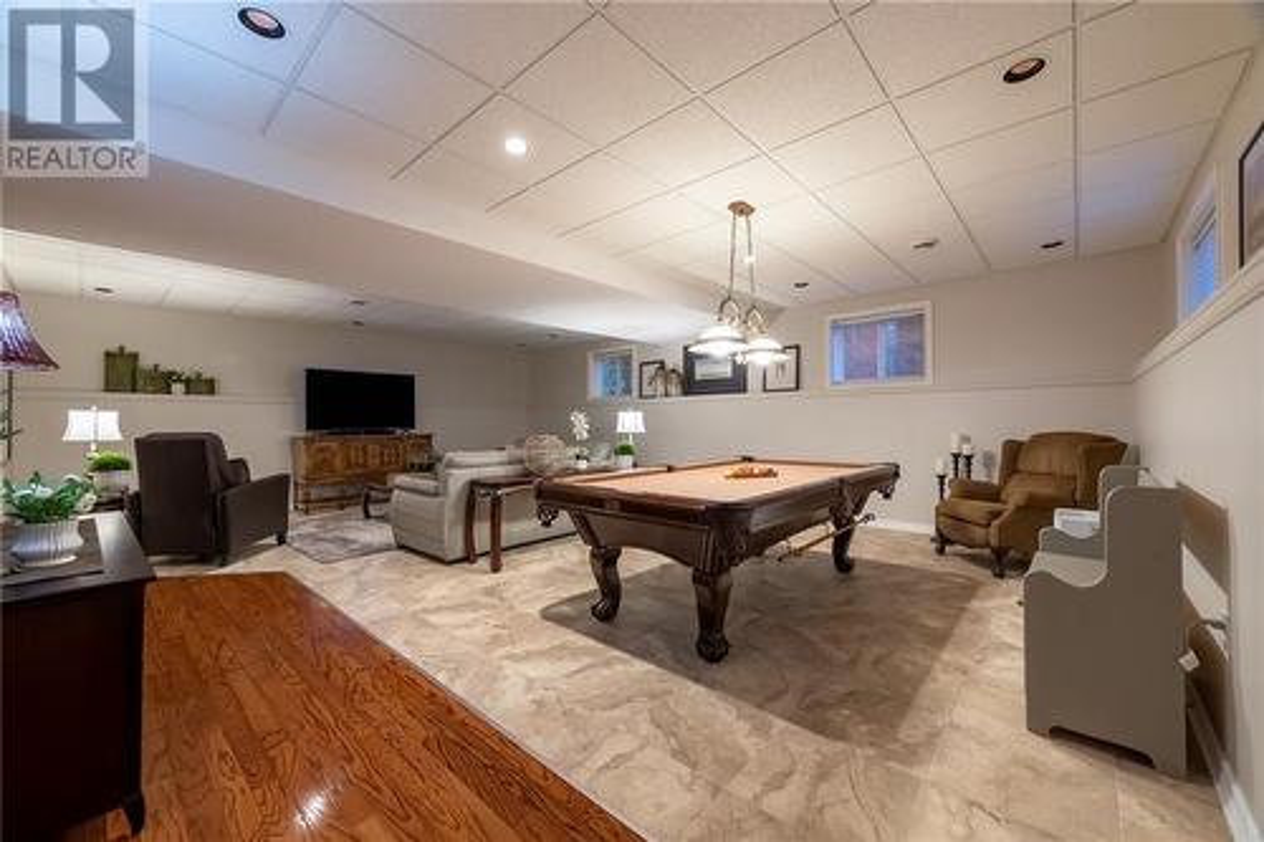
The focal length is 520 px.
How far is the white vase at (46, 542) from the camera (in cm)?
146.5
